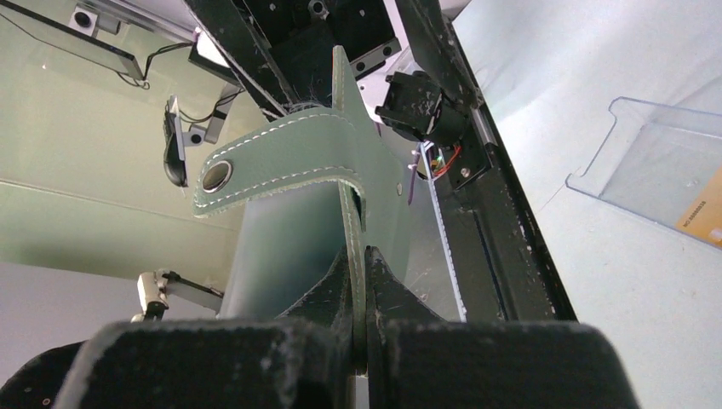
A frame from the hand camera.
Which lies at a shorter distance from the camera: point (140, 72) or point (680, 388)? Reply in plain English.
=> Point (680, 388) is nearer.
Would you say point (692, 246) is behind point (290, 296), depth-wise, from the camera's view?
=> Yes.
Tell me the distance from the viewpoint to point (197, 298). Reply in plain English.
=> 99.8 centimetres.
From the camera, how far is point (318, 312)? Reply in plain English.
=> About 7.9 centimetres.
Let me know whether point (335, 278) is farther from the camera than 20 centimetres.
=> No.
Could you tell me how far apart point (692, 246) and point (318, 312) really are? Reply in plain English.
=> About 37.9 centimetres apart.
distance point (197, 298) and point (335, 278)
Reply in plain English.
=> It comes to 102.9 centimetres.
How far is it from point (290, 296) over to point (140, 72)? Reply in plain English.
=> My estimate is 81.3 centimetres.
